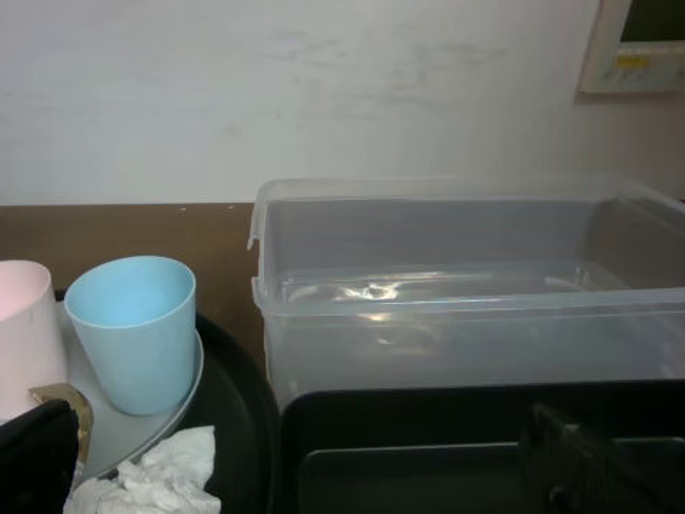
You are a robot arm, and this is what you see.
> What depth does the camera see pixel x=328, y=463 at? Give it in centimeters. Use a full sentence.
In camera coordinates, pixel x=328, y=463 has a depth of 28 cm.
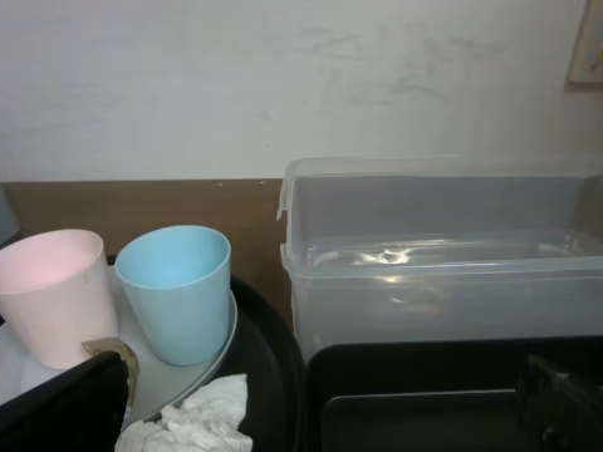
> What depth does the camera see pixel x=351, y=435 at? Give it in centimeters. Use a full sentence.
In camera coordinates, pixel x=351, y=435 has a depth of 26 cm.
